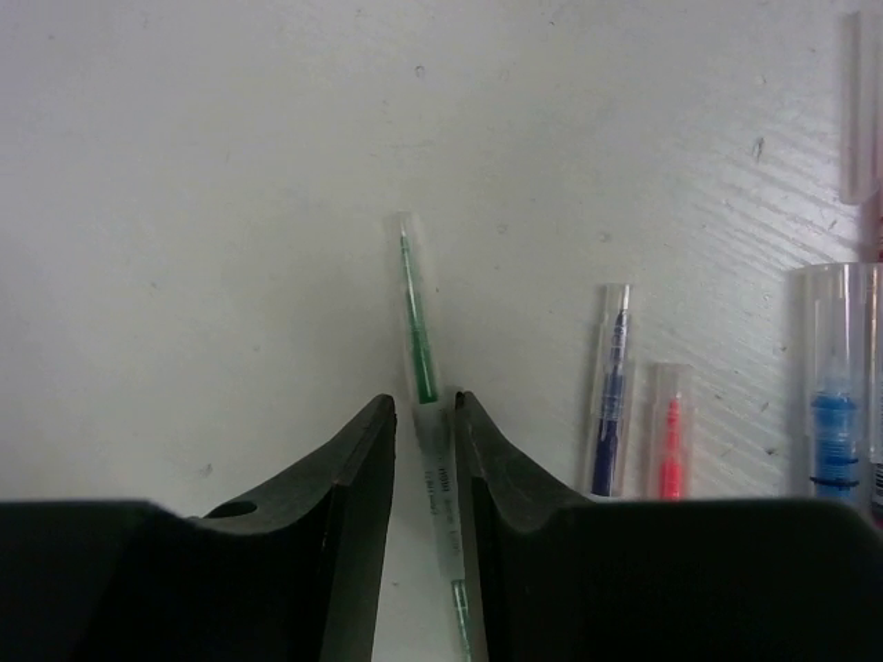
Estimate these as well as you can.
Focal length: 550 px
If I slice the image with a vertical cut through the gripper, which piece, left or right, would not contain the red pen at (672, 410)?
Left
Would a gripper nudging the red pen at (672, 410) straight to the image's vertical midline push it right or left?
Left
